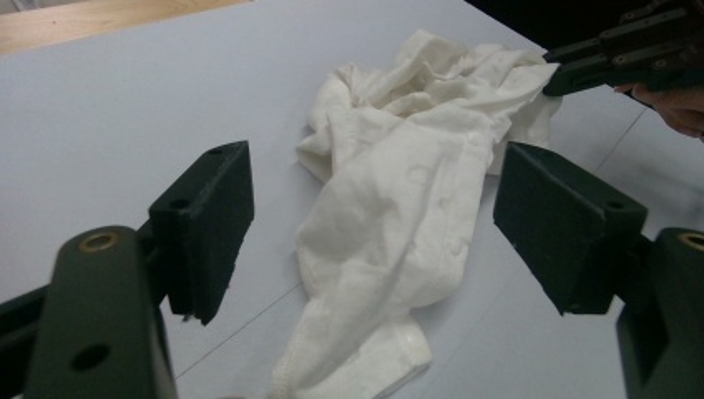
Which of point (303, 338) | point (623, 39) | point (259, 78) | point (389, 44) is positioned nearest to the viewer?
point (303, 338)

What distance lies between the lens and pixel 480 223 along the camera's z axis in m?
0.275

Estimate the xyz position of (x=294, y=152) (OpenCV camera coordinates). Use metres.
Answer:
(-0.043, -0.036, 0.282)

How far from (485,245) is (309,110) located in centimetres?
17.6

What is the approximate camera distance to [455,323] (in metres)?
0.223

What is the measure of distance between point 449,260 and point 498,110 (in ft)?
0.370

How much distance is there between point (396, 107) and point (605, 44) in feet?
0.525

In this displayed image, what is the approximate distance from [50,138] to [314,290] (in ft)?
0.693

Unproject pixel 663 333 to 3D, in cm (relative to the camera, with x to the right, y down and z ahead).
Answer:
(5.4, 2.3, 6.2)

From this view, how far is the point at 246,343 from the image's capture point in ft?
0.630

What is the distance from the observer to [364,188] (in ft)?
0.667

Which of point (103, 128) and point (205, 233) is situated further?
point (103, 128)

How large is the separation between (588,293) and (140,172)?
25.9 cm

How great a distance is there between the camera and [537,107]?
0.275 metres

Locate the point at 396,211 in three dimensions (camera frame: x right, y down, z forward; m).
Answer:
(0.026, 0.007, 0.204)

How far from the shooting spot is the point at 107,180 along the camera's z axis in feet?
0.770

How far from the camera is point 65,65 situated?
0.290m

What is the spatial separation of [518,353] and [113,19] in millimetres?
475

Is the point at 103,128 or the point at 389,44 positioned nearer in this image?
the point at 103,128

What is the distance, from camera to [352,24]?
1.379ft

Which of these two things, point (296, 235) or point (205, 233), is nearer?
point (205, 233)

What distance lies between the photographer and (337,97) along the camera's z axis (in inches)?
11.12

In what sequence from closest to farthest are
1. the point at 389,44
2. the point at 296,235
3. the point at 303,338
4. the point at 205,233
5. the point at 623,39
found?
the point at 205,233 < the point at 303,338 < the point at 296,235 < the point at 623,39 < the point at 389,44
